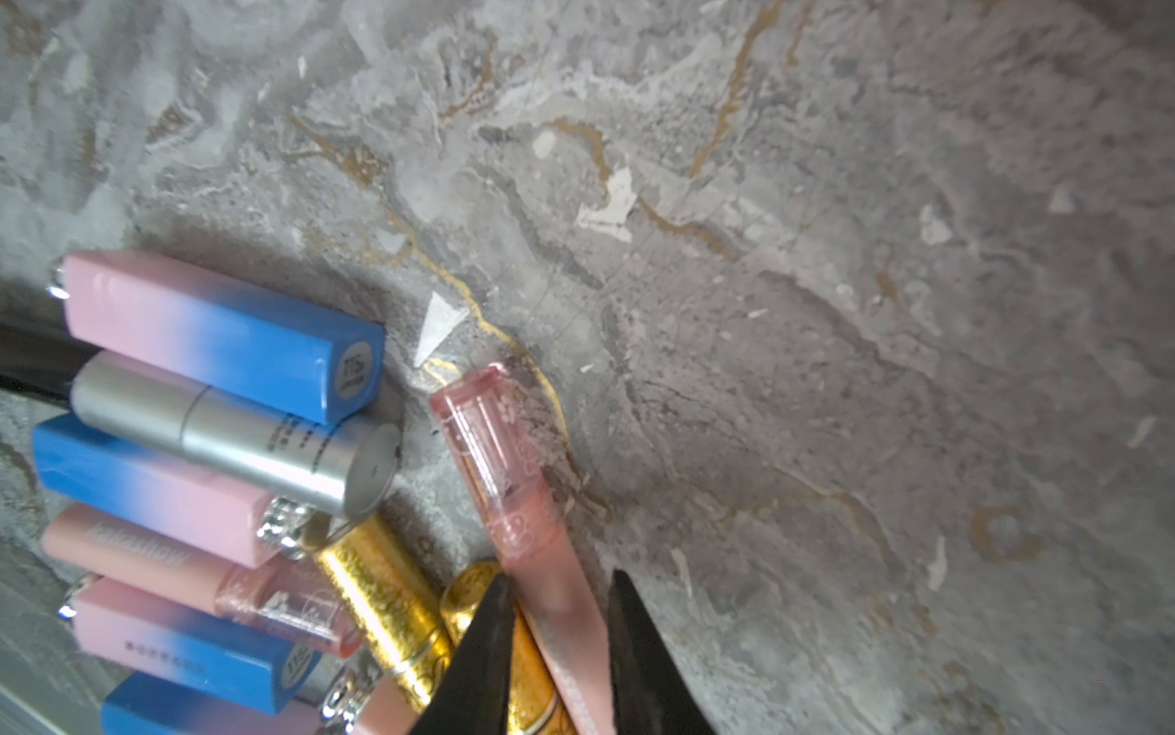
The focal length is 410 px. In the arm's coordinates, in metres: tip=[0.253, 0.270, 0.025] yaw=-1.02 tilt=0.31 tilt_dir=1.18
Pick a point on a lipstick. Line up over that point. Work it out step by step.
Lipstick: at (279, 598)
Where the gripper would land: (566, 597)
Gap right in the picture ≈ -0.083 m
Gap up in the picture ≈ -0.017 m
Picture right, in the arm's axes = (cos(yaw), sin(yaw)) = (cos(-1.02), sin(-1.02)) = (0.523, -0.852)
Picture up, in the arm's axes = (-sin(yaw), cos(yaw)) = (0.852, 0.523)
Move = gap right · picture right + gap up · picture up = -0.083 · (0.523, -0.852) + (-0.017) · (0.852, 0.523) = (-0.058, 0.062) m
Target = tip + move = (0.253, 0.270) + (-0.058, 0.062) = (0.195, 0.332) m
Length of the move = √((-0.058)² + 0.062²) = 0.085 m
Lined up before moving (within 0.02 m)? 0.085 ≥ 0.02, so no
